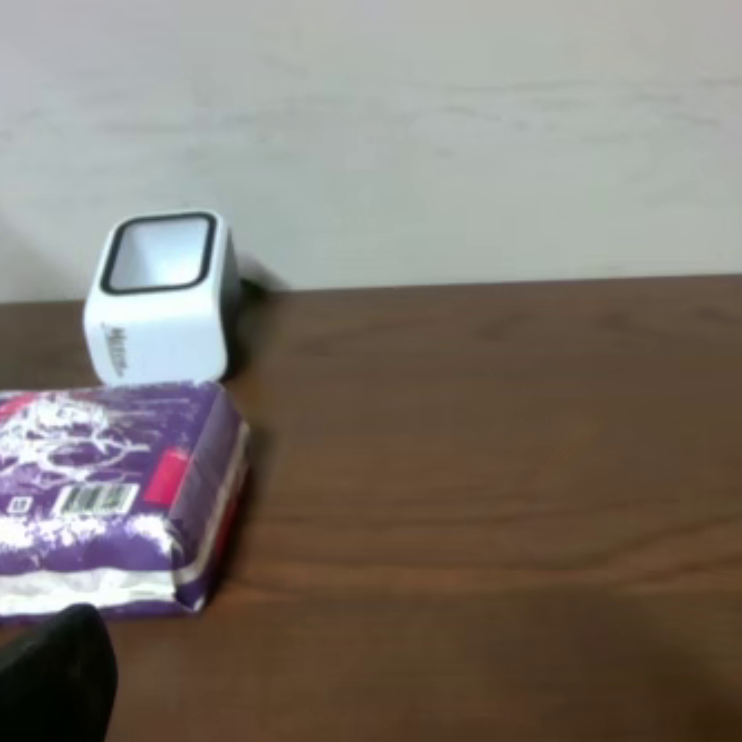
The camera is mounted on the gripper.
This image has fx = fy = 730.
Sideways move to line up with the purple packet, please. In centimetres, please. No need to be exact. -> 16 centimeters to the left
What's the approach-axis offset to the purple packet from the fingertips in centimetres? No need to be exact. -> 18 centimeters
